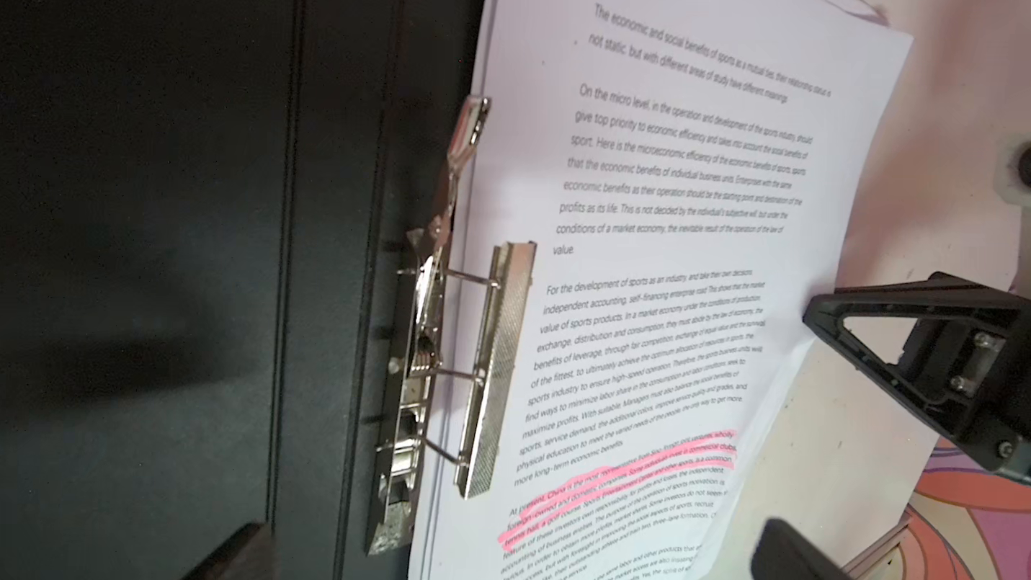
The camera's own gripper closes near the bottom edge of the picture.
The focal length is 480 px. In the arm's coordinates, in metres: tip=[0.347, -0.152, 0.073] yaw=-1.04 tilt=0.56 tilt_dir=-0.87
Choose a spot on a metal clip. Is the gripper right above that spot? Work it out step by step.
Metal clip: at (499, 363)
Where the gripper would land: (397, 407)
Error right in the image ≈ 0.022 m
Error up in the image ≈ 0.017 m
Image right, in the arm's axes = (cos(yaw), sin(yaw)) = (cos(-1.04), sin(-1.04)) = (0.506, -0.862)
Image up, in the arm's axes = (-sin(yaw), cos(yaw)) = (0.862, 0.506)
Move = error right × image right + error up × image up = 0.022 × (0.506, -0.862) + 0.017 × (0.862, 0.506) = (0.026, -0.010) m
Goal = tip + move = (0.347, -0.152) + (0.026, -0.010) = (0.373, -0.162) m
Length of the move = √(0.026² + (-0.010)²) = 0.028 m
Lined up (within 0.02 m)? 0.028 ≥ 0.02, so no
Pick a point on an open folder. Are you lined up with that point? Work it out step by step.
Open folder: at (34, 229)
Where the gripper would land: (397, 407)
Error right in the image ≈ -0.063 m
Error up in the image ≈ 0.057 m
Image right, in the arm's axes = (cos(yaw), sin(yaw)) = (cos(-1.04), sin(-1.04)) = (0.506, -0.862)
Image up, in the arm's axes = (-sin(yaw), cos(yaw)) = (0.862, 0.506)
Move = error right × image right + error up × image up = -0.063 × (0.506, -0.862) + 0.057 × (0.862, 0.506) = (0.017, 0.083) m
Goal = tip + move = (0.347, -0.152) + (0.017, 0.083) = (0.364, -0.069) m
Length of the move = √(0.017² + 0.083²) = 0.085 m
Lined up (within 0.02 m)? 0.085 ≥ 0.02, so no
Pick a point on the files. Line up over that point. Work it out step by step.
Files: at (632, 305)
Where the gripper would land: (397, 407)
Error right in the image ≈ 0.097 m
Error up in the image ≈ 0.006 m
Image right, in the arm's axes = (cos(yaw), sin(yaw)) = (cos(-1.04), sin(-1.04)) = (0.506, -0.862)
Image up, in the arm's axes = (-sin(yaw), cos(yaw)) = (0.862, 0.506)
Move = error right × image right + error up × image up = 0.097 × (0.506, -0.862) + 0.006 × (0.862, 0.506) = (0.054, -0.081) m
Goal = tip + move = (0.347, -0.152) + (0.054, -0.081) = (0.401, -0.233) m
Length of the move = √(0.054² + (-0.081)²) = 0.097 m
Lined up before moving (within 0.02 m)? 0.097 ≥ 0.02, so no
